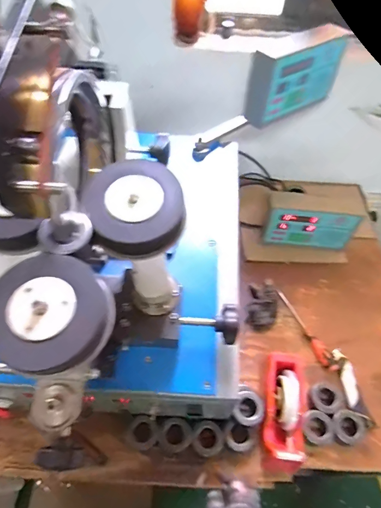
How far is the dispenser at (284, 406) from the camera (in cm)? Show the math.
Edge pixels: (286, 353), (280, 473)
True size parallel to the image plane ≈ 23.3 cm
Size in the image = sqrt((286 - 280)^2 + (473 - 353)^2) = 120 px
Focal length ≈ 340 px
Distance = focal length * true size / size in the image = 340 * 23.3 / 120 = 66.0 cm
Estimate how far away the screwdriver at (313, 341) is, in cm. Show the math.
Edge pixels: (280, 290), (333, 370)
True size parallel to the image plane ≈ 22.5 cm
Size in the image = sqrt((333 - 280)^2 + (370 - 290)^2) = 96 px
Distance = focal length * true size / size in the image = 340 * 22.5 / 96 = 79.7 cm
